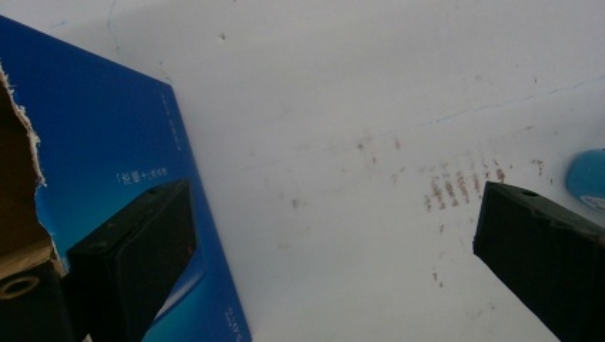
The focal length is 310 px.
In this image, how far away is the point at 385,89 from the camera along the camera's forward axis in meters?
0.262

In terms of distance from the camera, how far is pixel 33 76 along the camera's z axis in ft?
0.410

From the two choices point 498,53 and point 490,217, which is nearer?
point 490,217

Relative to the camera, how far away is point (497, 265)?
0.277ft

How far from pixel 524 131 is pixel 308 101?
18.6 centimetres

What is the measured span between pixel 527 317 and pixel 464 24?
267mm

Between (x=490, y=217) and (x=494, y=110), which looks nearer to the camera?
(x=490, y=217)

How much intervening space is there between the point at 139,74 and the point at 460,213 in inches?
11.02

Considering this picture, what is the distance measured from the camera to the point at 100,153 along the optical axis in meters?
0.153

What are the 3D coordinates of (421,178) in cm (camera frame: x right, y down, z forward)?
(10.3, 0.6, 27.0)

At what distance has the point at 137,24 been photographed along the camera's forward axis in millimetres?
262

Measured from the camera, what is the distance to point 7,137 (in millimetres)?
209

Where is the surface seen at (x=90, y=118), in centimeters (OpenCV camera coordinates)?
(-10.5, -2.6, 15.2)

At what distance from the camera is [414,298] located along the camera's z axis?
283mm

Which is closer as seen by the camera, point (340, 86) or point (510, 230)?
point (510, 230)

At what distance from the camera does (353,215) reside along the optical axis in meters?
0.276

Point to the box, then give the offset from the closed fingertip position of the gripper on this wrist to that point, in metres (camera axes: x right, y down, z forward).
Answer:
(107, 143), offset (-0.111, -0.022, 0.047)

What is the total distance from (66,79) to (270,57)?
6.07 inches
